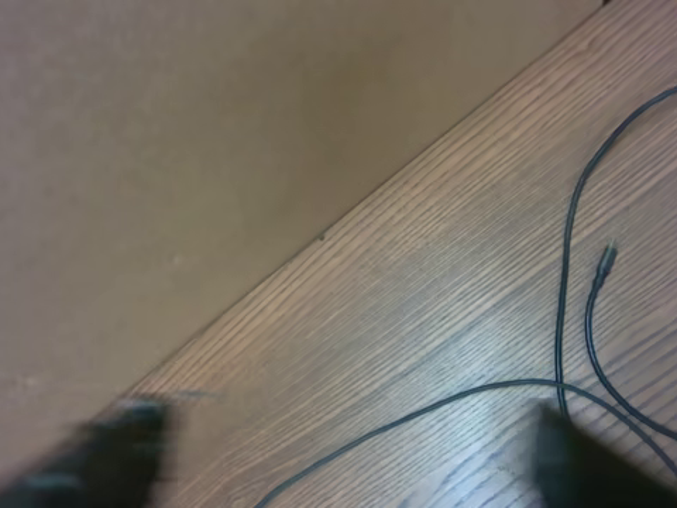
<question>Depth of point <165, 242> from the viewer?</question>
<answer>39.4 centimetres.</answer>
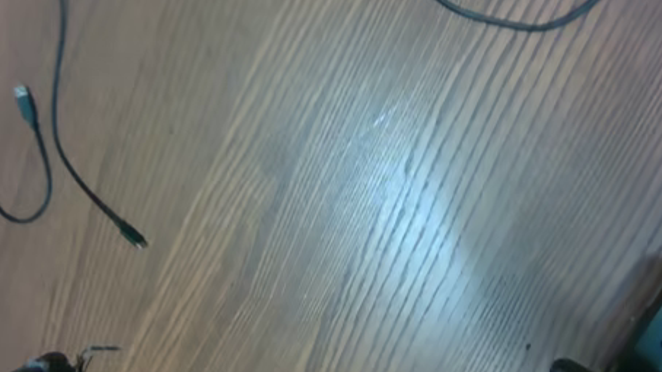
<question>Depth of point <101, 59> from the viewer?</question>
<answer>49.2 centimetres.</answer>
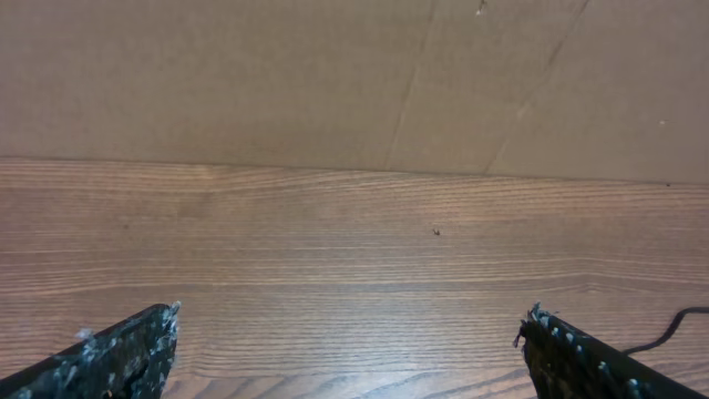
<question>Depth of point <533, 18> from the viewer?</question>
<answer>34.1 centimetres.</answer>
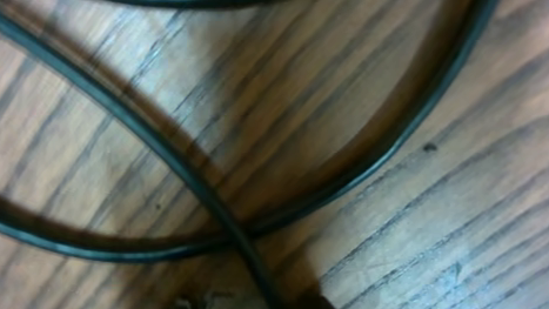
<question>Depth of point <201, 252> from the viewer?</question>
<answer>8.8 centimetres.</answer>
